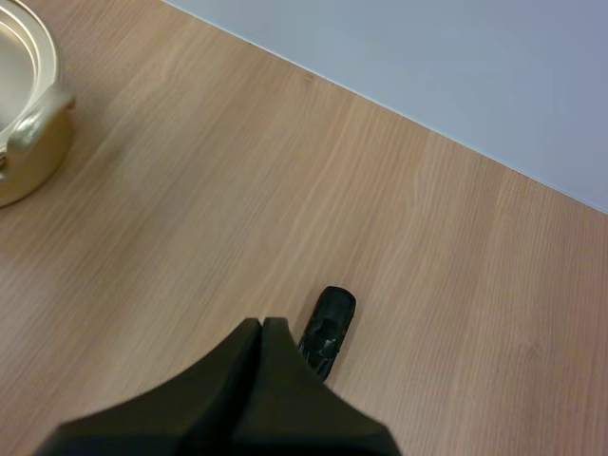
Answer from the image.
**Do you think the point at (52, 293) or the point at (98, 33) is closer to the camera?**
the point at (52, 293)

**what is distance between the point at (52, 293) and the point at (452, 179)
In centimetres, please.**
34.3 cm

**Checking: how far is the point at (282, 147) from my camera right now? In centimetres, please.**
33.0 cm

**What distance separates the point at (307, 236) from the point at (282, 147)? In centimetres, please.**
8.6 cm

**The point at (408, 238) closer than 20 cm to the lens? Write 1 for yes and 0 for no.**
0

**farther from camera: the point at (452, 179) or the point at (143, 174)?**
the point at (452, 179)

